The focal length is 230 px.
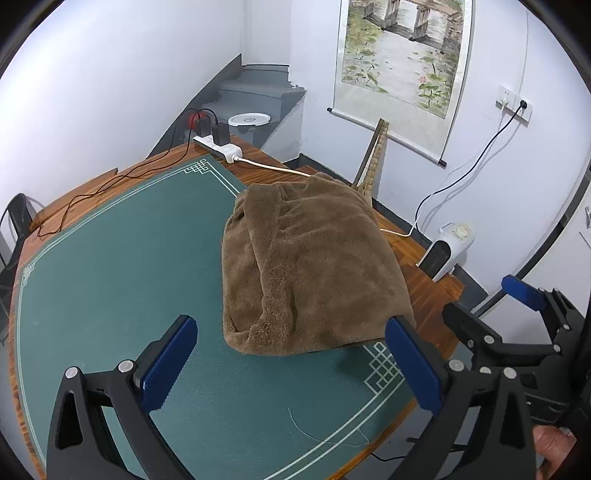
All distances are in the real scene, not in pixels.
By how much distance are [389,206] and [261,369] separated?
4.267 feet

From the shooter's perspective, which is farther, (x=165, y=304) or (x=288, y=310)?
(x=165, y=304)

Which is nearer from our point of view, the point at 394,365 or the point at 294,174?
the point at 394,365

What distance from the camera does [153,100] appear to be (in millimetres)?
1342

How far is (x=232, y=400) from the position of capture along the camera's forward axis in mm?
239

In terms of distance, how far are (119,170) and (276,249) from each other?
206.5 cm

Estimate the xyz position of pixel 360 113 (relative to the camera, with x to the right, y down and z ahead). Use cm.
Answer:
(40.5, -80.5, 110.9)

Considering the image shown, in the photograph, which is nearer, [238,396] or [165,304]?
[238,396]

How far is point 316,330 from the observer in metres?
0.247

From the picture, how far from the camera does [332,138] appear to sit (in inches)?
54.22

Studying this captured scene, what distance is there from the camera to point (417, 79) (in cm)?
72.7

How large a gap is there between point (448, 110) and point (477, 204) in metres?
0.478

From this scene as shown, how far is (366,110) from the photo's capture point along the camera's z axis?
1062 mm

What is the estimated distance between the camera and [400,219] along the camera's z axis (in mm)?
1278

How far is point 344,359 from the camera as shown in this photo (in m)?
0.282

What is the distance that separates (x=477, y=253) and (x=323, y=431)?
1229mm

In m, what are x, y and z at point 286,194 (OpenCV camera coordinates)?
(-0.008, -0.096, 0.376)

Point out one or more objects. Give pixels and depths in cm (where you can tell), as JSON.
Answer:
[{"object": "scroll painting", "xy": [403, 55]}, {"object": "green table mat", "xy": [121, 265], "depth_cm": 36.5}, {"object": "brown fleece garment", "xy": [314, 268], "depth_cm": 27.4}, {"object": "wooden table", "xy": [428, 284], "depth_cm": 36.7}, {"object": "white power strip", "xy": [218, 148], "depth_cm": 61.4}, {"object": "small white fan heater", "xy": [446, 253], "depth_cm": 58.3}]
